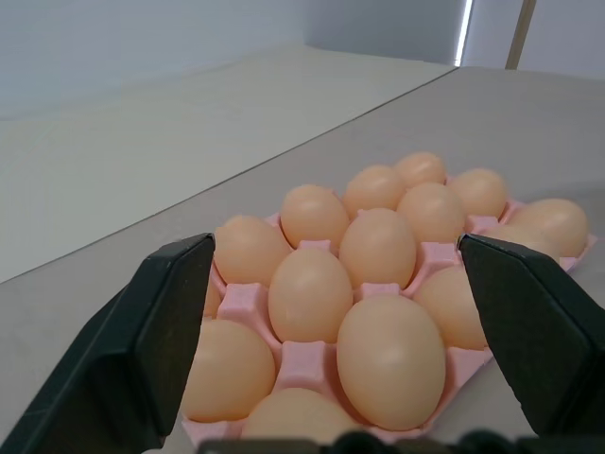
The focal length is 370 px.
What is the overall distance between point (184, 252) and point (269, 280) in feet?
0.344

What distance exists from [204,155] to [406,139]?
0.702 ft

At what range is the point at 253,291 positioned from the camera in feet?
0.560

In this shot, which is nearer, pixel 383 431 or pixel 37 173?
pixel 383 431

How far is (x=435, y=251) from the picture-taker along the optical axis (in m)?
0.190

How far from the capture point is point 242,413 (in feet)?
0.440

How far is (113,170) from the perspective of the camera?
359mm

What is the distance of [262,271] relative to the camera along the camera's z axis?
0.184m

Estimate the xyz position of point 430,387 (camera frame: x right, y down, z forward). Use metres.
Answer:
(0.043, 0.053, 0.124)

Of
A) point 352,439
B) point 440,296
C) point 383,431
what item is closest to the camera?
point 352,439

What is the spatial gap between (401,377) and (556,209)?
0.153 meters

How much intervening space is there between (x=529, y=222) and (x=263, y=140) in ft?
0.925

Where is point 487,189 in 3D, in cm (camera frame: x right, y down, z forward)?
(11.6, -2.5, 23.3)

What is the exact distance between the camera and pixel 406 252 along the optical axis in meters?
0.184

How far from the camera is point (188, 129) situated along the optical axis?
1.478 ft

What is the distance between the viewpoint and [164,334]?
0.067m

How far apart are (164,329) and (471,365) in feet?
0.386

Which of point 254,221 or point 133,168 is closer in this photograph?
point 254,221

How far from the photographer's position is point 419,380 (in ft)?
0.402

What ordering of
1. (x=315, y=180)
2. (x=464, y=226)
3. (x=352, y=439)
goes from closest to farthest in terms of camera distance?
(x=352, y=439) < (x=464, y=226) < (x=315, y=180)

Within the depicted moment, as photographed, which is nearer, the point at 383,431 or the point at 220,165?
the point at 383,431

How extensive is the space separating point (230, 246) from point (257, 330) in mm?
48

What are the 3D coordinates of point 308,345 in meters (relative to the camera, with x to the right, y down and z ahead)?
(0.003, 0.046, 0.146)
